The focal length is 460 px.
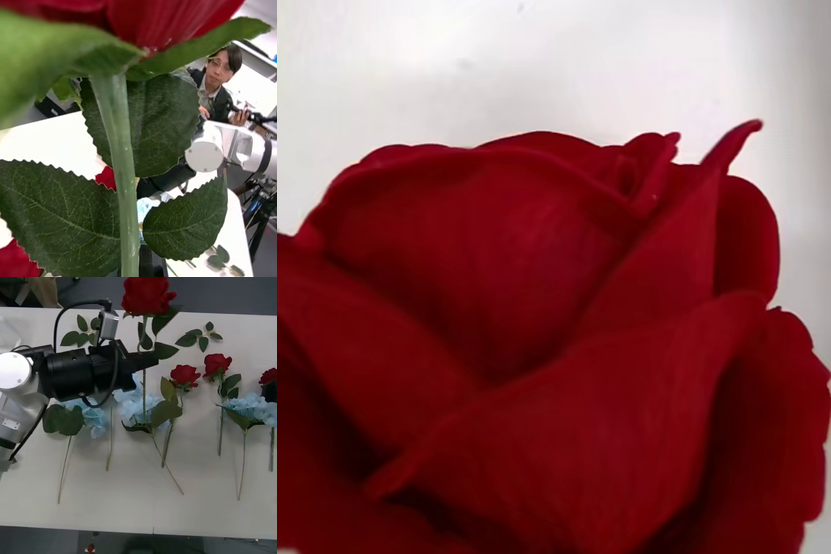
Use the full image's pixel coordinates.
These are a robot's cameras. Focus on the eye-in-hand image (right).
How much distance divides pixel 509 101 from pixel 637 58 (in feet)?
0.104

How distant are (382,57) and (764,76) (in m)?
0.090

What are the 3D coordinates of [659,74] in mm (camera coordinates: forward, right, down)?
(107, 25, -48)

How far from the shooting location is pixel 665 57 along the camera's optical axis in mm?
106

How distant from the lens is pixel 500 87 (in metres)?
0.107

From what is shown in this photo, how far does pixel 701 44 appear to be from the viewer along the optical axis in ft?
0.349

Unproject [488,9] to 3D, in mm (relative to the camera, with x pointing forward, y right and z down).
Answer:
(107, -15, -63)

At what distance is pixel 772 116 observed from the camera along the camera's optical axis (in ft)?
0.349

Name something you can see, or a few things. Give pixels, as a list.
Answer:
- rose bloom [544, 372]

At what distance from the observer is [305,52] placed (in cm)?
10.7

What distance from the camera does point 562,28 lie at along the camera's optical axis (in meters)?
0.107

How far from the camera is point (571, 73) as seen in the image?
0.107 metres

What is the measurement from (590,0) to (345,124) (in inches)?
2.56

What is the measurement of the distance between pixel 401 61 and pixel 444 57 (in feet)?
0.034

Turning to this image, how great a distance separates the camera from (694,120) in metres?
0.107
